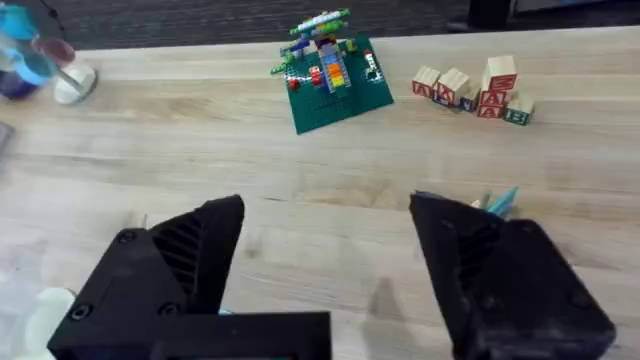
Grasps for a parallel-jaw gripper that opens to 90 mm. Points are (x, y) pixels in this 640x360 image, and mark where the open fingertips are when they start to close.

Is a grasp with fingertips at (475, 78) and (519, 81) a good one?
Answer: Yes

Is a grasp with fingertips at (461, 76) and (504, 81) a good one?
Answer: No

